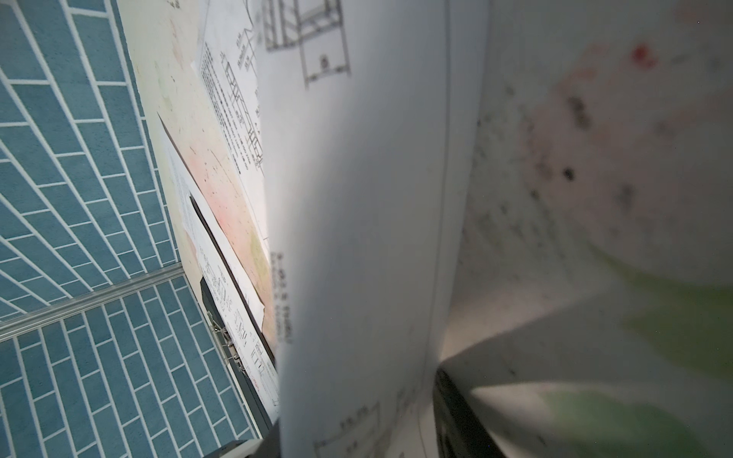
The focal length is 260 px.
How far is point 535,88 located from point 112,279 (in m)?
1.054

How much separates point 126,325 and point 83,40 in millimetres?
717

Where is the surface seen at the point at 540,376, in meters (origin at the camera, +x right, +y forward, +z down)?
(0.043, 0.066, 0.033)

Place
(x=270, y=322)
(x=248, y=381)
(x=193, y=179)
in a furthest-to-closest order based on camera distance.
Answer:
(x=248, y=381)
(x=193, y=179)
(x=270, y=322)

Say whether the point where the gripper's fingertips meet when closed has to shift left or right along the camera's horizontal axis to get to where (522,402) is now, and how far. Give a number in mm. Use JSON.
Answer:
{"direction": "right", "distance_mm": 43}

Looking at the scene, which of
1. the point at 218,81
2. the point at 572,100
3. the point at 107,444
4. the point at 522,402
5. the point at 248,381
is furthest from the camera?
the point at 107,444

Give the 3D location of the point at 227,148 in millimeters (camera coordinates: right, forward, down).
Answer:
(-102, 183, -60)

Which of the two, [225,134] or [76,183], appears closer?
[225,134]

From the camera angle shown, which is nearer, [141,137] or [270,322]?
[270,322]

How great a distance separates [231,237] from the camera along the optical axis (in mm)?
254

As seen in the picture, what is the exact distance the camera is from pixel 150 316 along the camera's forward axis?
0.784m

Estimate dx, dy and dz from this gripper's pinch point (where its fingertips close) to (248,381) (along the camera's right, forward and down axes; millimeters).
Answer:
(-215, 356, 184)

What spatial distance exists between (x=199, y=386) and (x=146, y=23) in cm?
84.6

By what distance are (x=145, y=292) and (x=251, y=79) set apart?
972 millimetres

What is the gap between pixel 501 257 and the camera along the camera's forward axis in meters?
0.064

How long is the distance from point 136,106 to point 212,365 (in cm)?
68.6

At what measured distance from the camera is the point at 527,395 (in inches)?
2.75

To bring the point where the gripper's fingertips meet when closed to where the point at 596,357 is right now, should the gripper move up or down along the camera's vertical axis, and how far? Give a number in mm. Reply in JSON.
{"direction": "up", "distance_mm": 27}

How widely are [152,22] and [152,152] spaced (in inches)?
15.33

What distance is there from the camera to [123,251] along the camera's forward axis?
0.683 meters

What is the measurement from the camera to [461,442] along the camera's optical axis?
63 millimetres

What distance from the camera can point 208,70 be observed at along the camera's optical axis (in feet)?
0.539

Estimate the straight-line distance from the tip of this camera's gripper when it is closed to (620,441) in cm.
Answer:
6.8

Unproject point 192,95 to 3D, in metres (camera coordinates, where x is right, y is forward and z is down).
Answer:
(-0.144, 0.206, -0.108)

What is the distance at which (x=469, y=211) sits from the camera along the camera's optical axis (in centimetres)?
6.6

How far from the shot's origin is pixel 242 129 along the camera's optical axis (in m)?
0.152

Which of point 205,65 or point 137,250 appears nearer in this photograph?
point 205,65
